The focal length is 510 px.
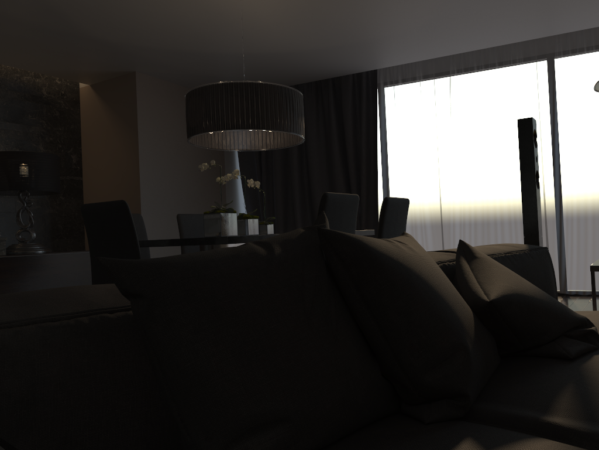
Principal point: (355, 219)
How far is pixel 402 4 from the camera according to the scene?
158 inches

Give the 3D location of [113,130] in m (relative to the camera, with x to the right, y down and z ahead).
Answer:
(-2.59, -0.95, 5.48)

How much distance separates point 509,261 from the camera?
71.8 inches

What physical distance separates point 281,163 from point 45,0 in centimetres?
311

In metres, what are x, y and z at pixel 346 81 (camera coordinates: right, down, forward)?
(-0.12, -1.61, 5.99)

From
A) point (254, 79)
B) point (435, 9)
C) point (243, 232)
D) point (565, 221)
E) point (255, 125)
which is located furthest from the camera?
point (254, 79)

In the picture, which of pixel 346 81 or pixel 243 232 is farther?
pixel 346 81

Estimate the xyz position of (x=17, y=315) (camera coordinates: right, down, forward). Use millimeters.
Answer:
(-465, 131, 706)

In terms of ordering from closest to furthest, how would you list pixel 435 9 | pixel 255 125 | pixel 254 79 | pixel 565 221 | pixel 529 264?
pixel 529 264 < pixel 255 125 < pixel 435 9 < pixel 565 221 < pixel 254 79

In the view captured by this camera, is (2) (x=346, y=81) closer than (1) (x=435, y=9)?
No

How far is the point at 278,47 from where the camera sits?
4.80 m

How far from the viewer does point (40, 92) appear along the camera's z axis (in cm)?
539

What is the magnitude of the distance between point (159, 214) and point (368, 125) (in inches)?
98.5

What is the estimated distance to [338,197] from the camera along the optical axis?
2730 millimetres

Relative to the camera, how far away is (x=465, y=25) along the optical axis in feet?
14.7

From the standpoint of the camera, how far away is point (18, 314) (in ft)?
2.33

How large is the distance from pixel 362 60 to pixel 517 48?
1659mm

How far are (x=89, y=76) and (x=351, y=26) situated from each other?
2923 millimetres

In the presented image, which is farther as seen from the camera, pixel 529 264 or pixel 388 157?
pixel 388 157

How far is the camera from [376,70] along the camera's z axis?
5.86 meters

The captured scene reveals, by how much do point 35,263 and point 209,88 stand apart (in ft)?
8.77

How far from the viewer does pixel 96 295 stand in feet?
2.68

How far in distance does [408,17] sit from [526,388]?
3858 mm
